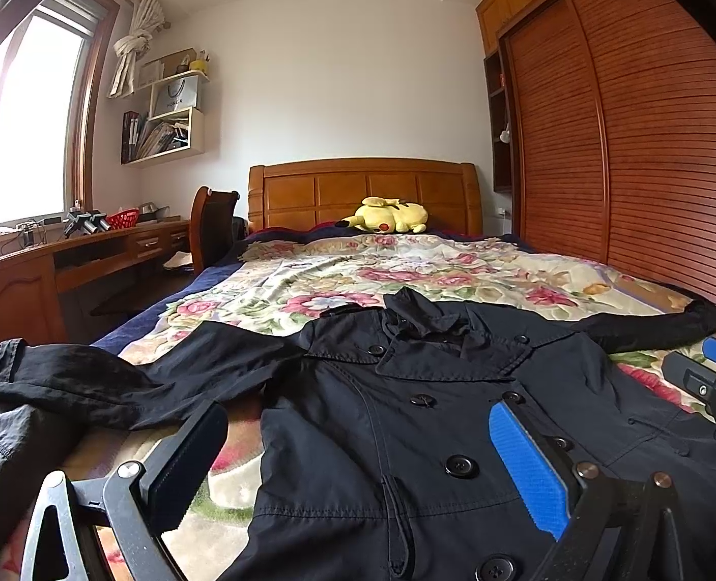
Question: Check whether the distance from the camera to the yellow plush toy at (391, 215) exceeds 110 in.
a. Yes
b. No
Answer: b

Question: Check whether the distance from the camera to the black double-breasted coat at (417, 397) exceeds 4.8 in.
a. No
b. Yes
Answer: b

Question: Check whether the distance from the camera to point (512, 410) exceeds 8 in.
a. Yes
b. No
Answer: b

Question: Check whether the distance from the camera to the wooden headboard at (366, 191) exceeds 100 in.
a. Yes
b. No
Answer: b

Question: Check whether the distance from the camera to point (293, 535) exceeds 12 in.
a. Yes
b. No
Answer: b

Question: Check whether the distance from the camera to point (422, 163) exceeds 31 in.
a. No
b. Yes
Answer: b

